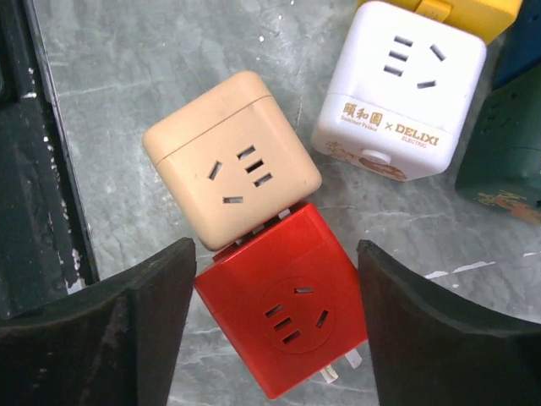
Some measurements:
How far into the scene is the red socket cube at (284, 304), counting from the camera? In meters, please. 0.146 m.
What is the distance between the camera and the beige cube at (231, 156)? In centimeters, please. 14.6 cm.
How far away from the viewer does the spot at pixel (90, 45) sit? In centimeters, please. 20.7 cm.
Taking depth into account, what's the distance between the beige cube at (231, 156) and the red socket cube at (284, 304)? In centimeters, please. 6.2 cm.
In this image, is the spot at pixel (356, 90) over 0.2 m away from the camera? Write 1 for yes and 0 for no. 0
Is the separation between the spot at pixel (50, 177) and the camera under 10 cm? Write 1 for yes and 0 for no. 0
